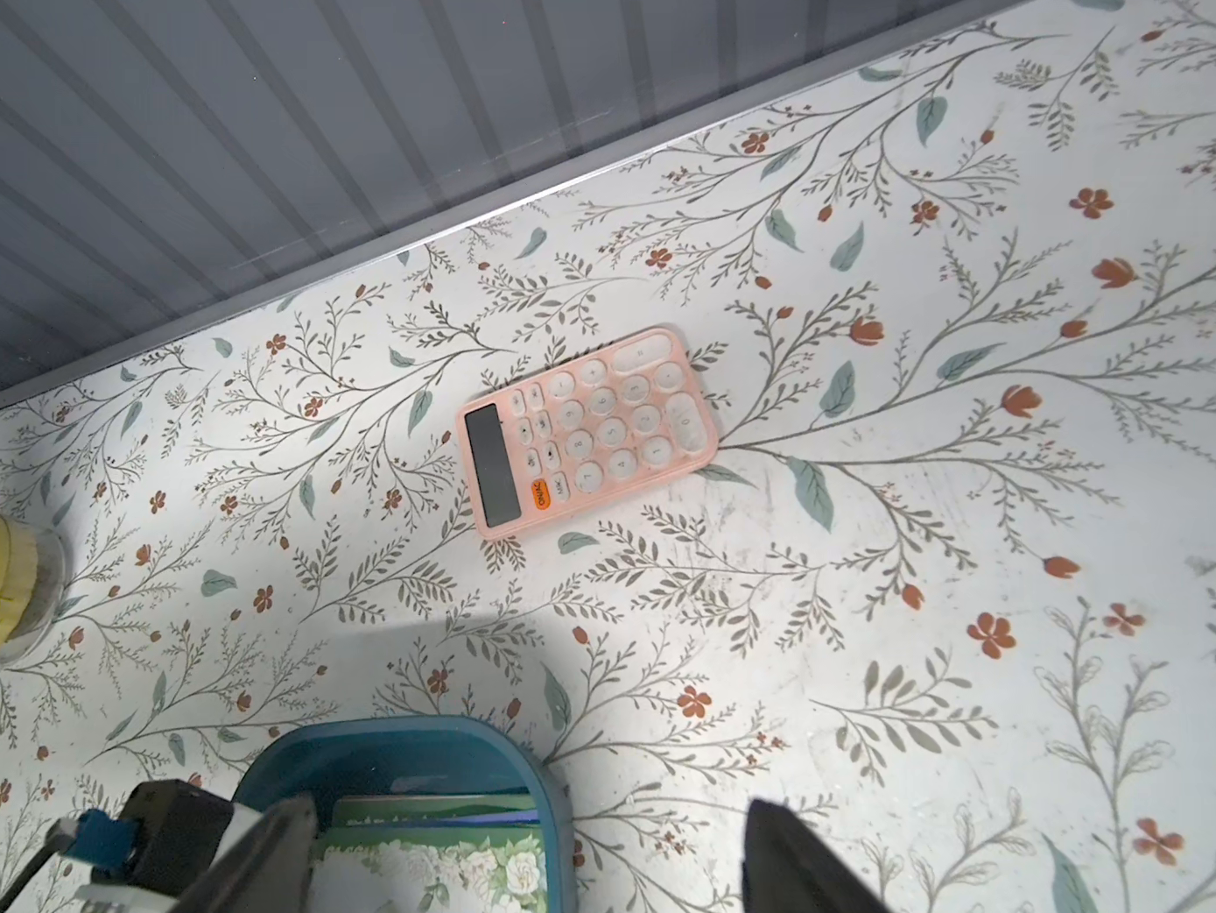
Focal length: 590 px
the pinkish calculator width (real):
8.7 cm
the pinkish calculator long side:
14.2 cm
